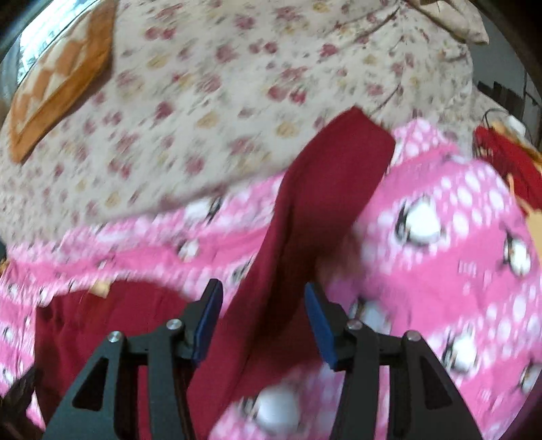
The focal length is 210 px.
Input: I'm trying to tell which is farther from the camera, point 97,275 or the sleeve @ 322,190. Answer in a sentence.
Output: Point 97,275 is the more distant one.
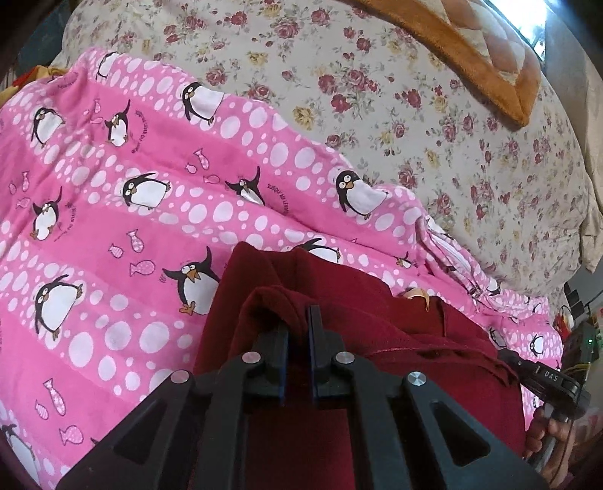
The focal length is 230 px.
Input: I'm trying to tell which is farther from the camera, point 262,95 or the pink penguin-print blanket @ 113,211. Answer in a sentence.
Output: Point 262,95 is the more distant one.
